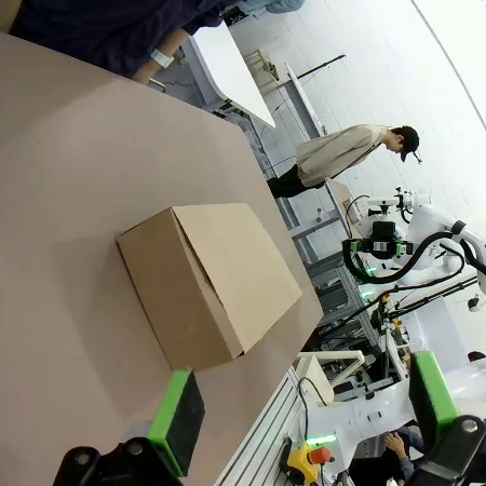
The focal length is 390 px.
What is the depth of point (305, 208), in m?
4.295
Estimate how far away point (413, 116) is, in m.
3.791
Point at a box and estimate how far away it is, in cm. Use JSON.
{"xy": [212, 279], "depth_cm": 41.9}
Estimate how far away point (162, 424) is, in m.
0.102
